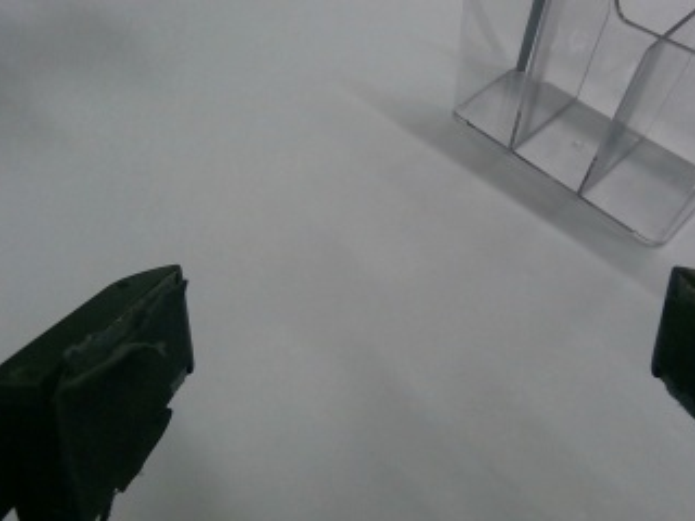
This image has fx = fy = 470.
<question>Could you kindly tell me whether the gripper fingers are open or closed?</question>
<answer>Wide open</answer>
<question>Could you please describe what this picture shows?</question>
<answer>Two dark gripper fingers reach in from the left and right edges over a plain, pale grey surface, with a clear plastic divided holder at the upper right.</answer>
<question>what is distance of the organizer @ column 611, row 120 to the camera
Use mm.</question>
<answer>Maybe 182 millimeters.</answer>
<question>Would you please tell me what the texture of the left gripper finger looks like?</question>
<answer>It looks rough and worn, with ragged, torn-looking edges.</answer>
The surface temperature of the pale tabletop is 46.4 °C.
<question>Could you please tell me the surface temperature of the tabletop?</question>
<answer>46.4 °C</answer>
